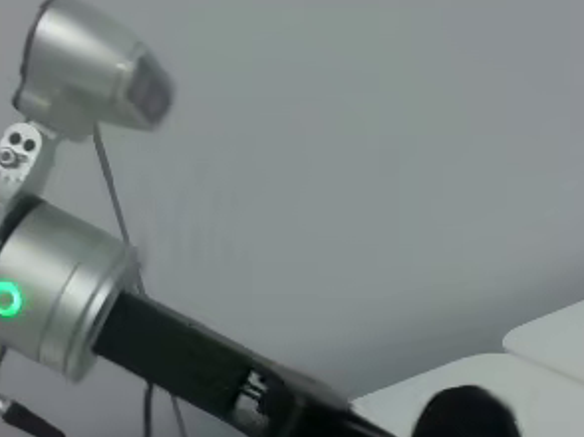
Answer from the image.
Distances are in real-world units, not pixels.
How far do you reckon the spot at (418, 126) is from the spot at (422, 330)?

153 millimeters

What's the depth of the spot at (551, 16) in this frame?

866 millimeters

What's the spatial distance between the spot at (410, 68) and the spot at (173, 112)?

170 millimeters

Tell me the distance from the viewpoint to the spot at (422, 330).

889 millimeters

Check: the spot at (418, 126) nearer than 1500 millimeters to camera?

Yes

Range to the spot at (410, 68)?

843 millimeters

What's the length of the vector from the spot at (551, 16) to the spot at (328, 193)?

204 millimeters

